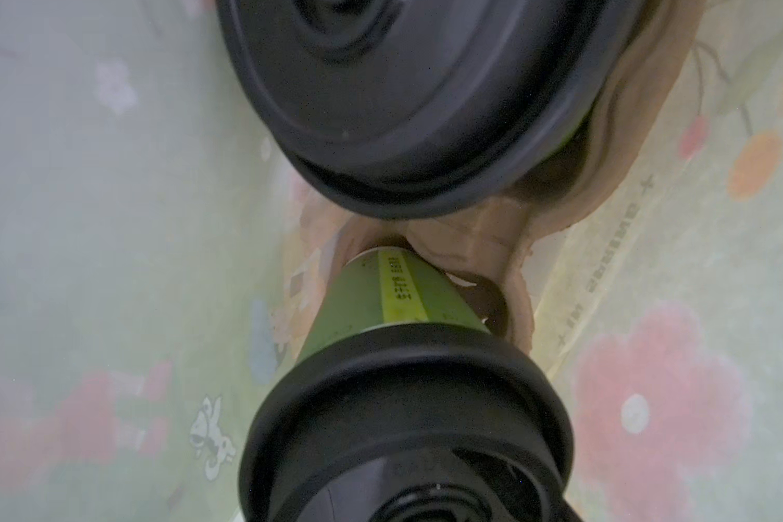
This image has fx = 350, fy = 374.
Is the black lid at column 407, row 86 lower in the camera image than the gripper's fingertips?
No.

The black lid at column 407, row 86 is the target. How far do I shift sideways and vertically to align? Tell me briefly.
Move 0.0 inches left and 3.6 inches up.

